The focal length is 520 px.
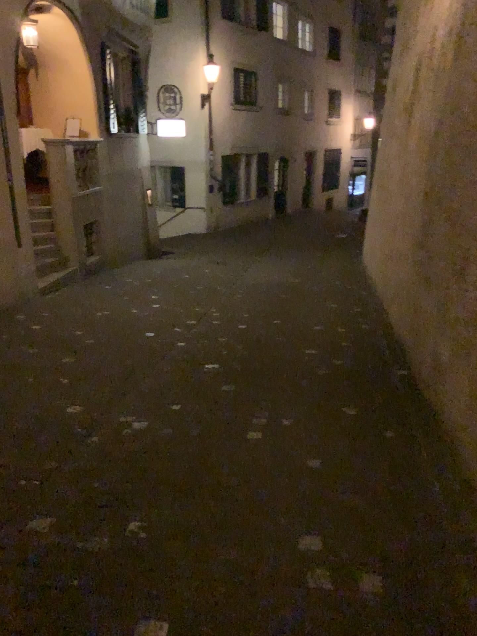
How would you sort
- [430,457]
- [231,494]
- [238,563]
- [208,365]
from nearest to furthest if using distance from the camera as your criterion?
[238,563] < [231,494] < [430,457] < [208,365]

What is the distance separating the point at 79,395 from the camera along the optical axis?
377cm

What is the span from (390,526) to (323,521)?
28 cm

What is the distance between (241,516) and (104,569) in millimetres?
613

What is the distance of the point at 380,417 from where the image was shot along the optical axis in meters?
3.36

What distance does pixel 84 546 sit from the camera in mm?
2088

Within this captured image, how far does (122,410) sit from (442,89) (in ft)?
10.3

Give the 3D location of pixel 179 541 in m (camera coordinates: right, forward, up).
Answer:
(-0.24, 2.12, -0.93)

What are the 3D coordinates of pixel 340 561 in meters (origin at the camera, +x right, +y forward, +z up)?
(0.39, 1.98, -0.95)

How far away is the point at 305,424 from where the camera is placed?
10.7 ft

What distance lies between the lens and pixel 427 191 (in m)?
3.87

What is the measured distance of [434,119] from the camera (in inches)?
153

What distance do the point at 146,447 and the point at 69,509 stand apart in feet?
2.18

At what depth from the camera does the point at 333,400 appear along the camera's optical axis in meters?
3.67

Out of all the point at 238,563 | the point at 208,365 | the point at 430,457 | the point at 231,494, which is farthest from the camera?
the point at 208,365

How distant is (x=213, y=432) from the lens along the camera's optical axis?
3162 mm

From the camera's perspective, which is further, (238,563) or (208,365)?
(208,365)

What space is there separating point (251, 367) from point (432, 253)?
1730 millimetres

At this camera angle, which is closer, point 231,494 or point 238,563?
point 238,563

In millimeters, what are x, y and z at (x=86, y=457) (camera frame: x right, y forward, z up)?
(-825, 2873, -801)

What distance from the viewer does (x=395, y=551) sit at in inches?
80.5

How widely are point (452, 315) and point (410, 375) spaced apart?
1.28 meters
